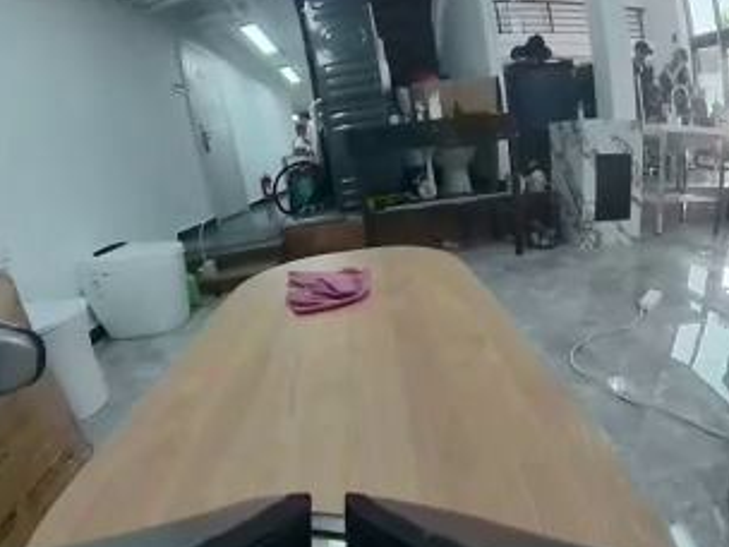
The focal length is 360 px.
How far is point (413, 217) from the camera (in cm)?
241.7
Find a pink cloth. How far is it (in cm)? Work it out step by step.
Pixel: (332, 291)
Edges: (285, 294), (367, 288)
Size in the image = √((367 - 285)² + (294 - 288)²) = 82 px
Real size ≈ 14.5 cm
Depth = focal length · real size / size in the image = 360 · 14.5 / 82 = 63.7 cm
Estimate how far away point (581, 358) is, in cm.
102.2
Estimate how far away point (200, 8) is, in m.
2.945
